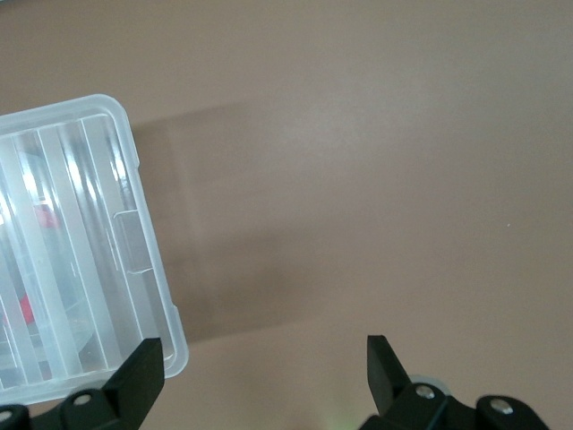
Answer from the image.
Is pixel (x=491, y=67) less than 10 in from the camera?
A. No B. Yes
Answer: A
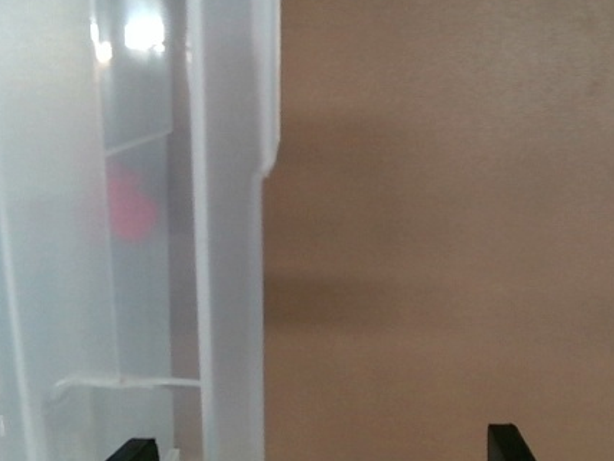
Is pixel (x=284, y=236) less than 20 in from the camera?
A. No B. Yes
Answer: B
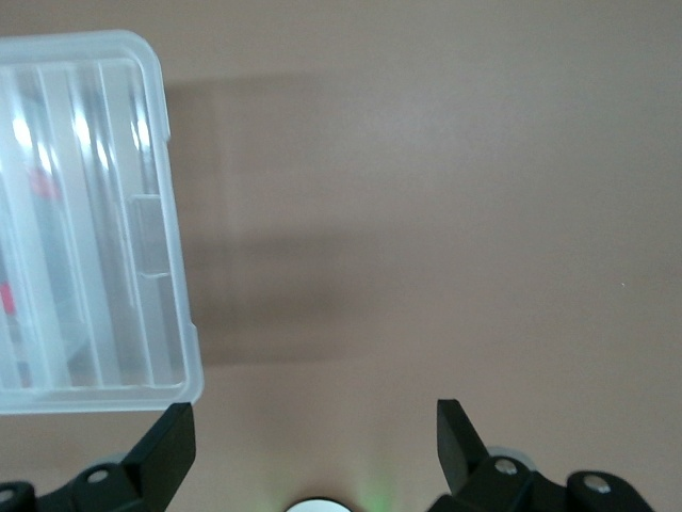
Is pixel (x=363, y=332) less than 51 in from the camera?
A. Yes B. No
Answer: A
